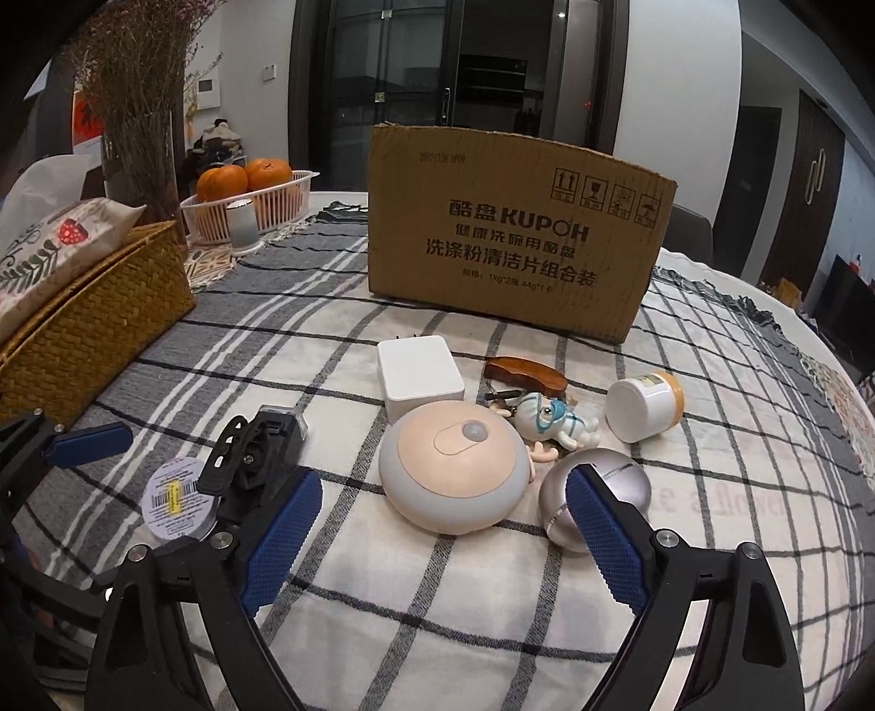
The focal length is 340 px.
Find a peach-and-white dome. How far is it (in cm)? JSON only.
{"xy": [454, 471], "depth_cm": 13.5}
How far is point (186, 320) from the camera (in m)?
0.258
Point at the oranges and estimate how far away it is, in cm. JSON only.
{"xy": [244, 178], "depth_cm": 38.2}
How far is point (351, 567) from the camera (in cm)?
12.7
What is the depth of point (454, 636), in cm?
10.7
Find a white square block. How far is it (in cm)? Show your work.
Position in the image: (419, 375)
Endpoints: (380, 384), (453, 359)
Span in the image = √((453 − 380)² + (384 − 359)²) = 77 px
Actual span ≈ 4.6 cm
Depth = focal length × actual span / span in the image = 340 × 4.6 / 77 = 20.3 cm
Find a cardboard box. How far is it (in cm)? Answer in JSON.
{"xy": [514, 246], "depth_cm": 23.2}
